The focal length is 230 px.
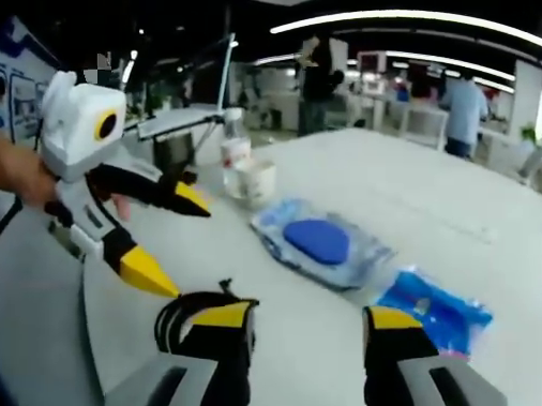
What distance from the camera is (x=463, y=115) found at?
161.1 cm

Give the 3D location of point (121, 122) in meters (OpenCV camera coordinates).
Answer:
(-0.138, -0.071, 0.164)

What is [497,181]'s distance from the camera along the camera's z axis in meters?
0.48

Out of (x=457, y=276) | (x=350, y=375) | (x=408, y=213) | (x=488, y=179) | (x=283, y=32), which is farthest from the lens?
(x=283, y=32)

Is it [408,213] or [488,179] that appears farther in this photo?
[488,179]

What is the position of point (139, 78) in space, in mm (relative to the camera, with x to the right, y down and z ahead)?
(-2896, -2598, 3712)

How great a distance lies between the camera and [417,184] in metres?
0.48

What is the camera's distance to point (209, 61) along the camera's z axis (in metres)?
0.66

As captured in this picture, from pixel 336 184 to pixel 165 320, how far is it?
1.407ft

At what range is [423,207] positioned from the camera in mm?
388

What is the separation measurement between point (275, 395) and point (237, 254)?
0.20m

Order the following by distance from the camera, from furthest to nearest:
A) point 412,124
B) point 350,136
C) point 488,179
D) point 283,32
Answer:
point 283,32
point 412,124
point 350,136
point 488,179

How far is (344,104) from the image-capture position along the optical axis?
8.703 feet

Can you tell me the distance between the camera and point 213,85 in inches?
24.77

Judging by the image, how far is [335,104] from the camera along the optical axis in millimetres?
2748

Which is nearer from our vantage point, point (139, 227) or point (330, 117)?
point (139, 227)

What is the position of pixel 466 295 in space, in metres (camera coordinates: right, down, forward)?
(0.251, 0.123, 0.196)

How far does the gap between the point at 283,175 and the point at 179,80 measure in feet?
16.00

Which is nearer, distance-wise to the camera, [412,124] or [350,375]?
[350,375]

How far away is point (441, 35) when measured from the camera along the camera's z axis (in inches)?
108.06

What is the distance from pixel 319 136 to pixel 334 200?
54.1 centimetres

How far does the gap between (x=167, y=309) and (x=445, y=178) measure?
70.6 centimetres

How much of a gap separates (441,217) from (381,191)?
0.490 ft
